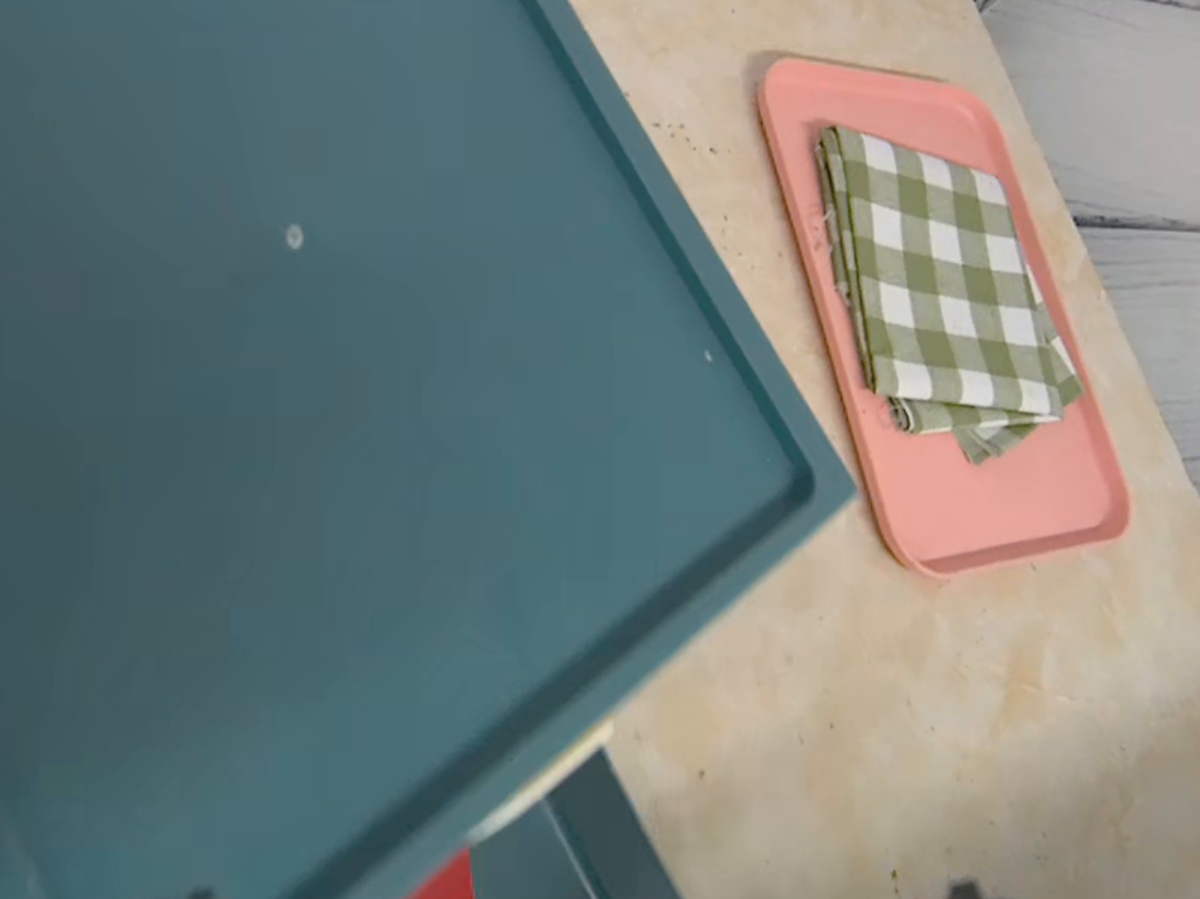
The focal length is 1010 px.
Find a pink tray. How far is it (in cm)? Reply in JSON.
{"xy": [963, 516], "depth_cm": 57.4}
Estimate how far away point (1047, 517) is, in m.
0.607
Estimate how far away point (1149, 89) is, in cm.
73.9
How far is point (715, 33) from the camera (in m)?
0.614
